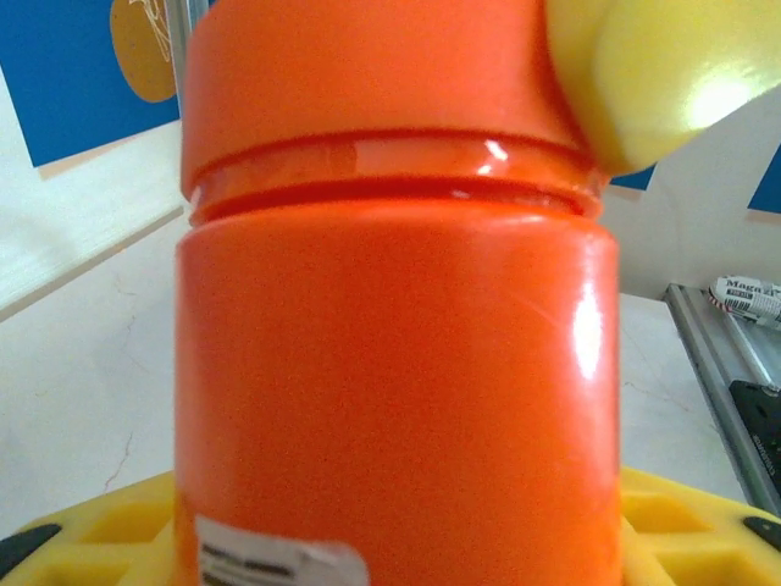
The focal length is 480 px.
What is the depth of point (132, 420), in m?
0.395
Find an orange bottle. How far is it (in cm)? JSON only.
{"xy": [397, 357], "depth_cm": 4.8}
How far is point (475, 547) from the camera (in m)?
0.049
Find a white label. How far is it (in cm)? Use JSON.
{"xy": [234, 556], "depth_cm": 5.2}
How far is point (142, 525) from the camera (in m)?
0.068
